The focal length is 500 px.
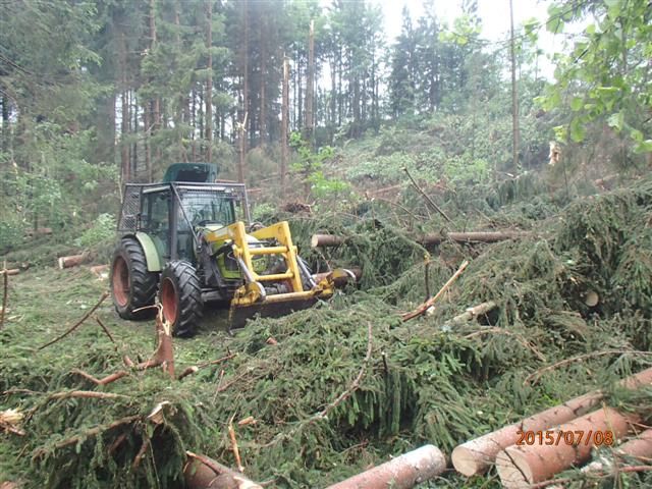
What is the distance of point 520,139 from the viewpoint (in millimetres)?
22094

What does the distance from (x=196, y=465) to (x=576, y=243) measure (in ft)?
15.5

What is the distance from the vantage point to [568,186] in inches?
377

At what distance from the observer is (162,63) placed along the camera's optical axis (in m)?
19.1

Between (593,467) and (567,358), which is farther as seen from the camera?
(567,358)

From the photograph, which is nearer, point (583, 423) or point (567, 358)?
point (583, 423)

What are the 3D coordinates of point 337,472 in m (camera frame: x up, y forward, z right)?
(-1.47, 3.20, 0.08)

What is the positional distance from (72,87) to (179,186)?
825 centimetres

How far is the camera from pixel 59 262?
14.4 m

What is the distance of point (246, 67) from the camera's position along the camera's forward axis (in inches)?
1079

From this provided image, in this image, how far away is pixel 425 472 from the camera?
2924 mm

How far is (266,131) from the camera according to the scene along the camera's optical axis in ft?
108

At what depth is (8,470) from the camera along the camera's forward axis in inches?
110

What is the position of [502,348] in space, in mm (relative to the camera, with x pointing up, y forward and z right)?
(-903, 4293, 1529)

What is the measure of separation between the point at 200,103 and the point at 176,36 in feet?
23.9

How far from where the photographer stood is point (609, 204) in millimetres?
5578

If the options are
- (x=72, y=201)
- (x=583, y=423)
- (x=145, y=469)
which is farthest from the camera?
(x=72, y=201)

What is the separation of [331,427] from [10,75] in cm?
1325

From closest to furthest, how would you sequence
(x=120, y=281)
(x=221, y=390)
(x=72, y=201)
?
(x=221, y=390), (x=120, y=281), (x=72, y=201)

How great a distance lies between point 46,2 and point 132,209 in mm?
7859

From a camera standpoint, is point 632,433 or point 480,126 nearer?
point 632,433

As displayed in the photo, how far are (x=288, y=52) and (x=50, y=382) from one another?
35000mm

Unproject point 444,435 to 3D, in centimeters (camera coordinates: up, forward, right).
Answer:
(-128, 333, 80)
